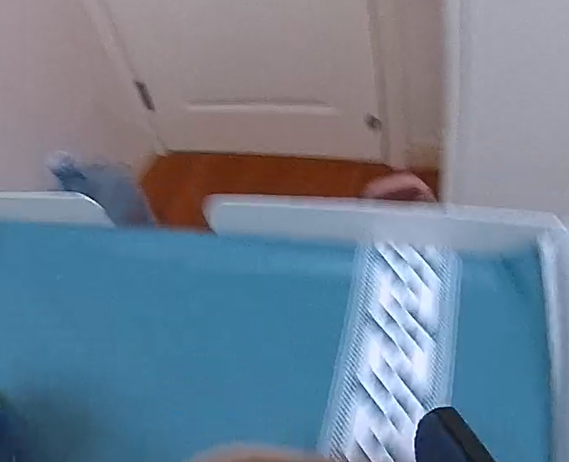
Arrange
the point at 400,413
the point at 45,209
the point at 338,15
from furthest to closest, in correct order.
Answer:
1. the point at 338,15
2. the point at 45,209
3. the point at 400,413

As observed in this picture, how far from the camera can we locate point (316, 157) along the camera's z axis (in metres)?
1.620

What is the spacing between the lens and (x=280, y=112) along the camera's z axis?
1.526 metres

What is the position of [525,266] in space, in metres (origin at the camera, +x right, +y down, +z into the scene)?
(0.176, 0.022, 0.349)

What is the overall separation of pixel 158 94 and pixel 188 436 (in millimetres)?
1443

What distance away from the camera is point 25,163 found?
1.209 metres

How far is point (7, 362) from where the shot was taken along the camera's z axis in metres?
0.368

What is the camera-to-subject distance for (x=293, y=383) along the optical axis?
33.4 centimetres

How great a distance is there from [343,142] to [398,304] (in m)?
1.243

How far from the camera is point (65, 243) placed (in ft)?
1.447

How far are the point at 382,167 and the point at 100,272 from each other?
1.257 m

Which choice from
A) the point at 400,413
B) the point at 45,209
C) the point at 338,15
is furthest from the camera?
the point at 338,15

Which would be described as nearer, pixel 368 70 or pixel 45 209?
pixel 45 209

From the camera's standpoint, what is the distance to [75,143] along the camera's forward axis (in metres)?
1.392

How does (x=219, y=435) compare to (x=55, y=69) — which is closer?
(x=219, y=435)

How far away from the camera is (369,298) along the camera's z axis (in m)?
0.365

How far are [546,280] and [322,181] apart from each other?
1.237 metres

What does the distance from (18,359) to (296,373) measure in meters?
0.224

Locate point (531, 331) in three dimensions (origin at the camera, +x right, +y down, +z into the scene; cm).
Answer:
(16.9, 6.3, 31.9)

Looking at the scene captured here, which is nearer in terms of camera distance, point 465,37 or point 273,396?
point 273,396

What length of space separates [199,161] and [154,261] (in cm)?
130.6

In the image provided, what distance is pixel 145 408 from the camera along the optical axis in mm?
335

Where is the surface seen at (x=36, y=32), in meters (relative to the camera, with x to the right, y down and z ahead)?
(-0.625, -0.536, 1.178)
